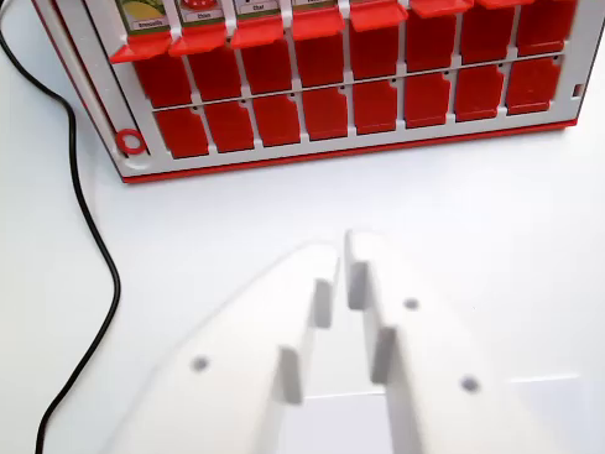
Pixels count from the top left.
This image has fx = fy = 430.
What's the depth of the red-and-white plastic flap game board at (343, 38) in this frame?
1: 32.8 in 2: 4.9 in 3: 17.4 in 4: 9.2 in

4

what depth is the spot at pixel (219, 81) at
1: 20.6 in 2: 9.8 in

2

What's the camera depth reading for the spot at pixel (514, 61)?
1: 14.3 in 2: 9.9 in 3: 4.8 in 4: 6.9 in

2

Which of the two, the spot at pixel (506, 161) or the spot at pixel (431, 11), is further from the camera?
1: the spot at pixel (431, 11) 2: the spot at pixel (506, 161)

2

